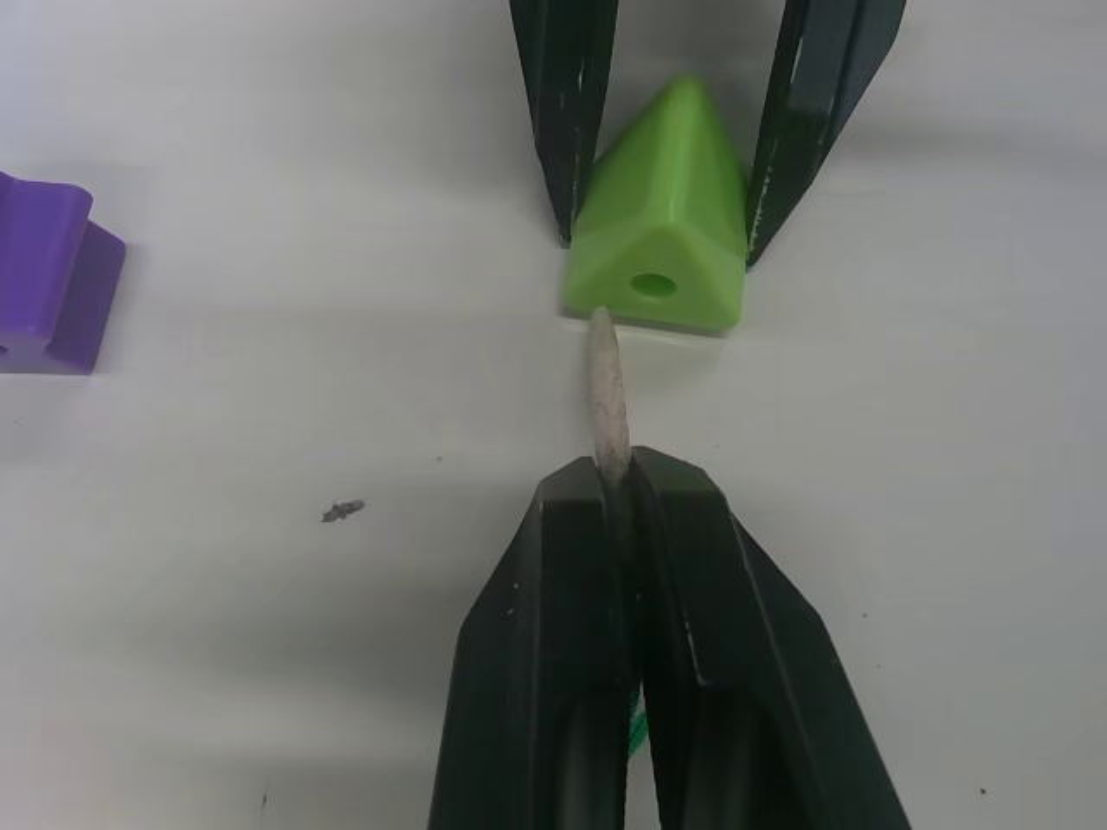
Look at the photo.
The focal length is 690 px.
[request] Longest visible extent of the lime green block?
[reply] Approx. 0.041 meters.
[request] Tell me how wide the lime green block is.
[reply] Approx. 0.028 meters.
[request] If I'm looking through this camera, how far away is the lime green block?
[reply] Approx. 0.102 meters.
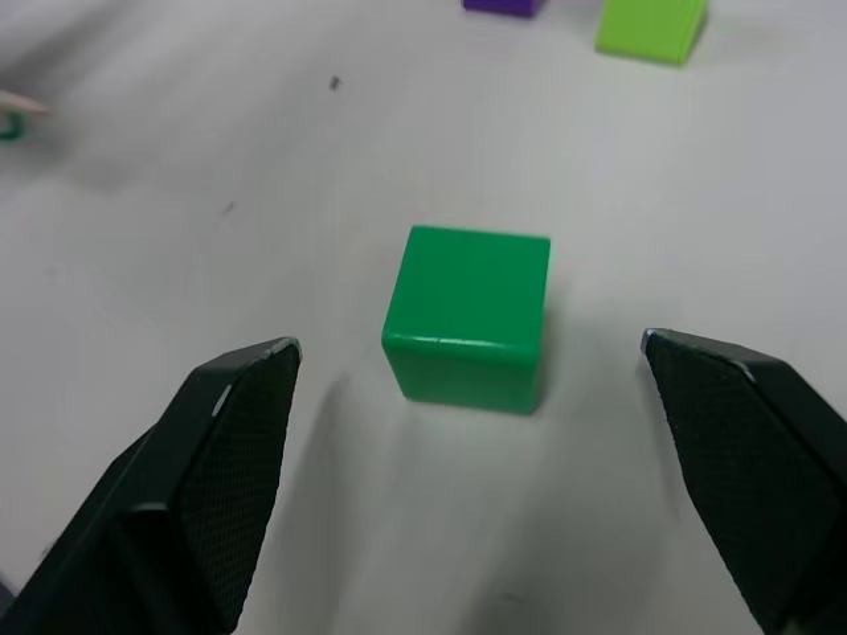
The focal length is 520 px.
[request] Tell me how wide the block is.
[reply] Approx. 0.030 meters.
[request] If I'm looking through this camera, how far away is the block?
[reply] Approx. 0.100 meters.
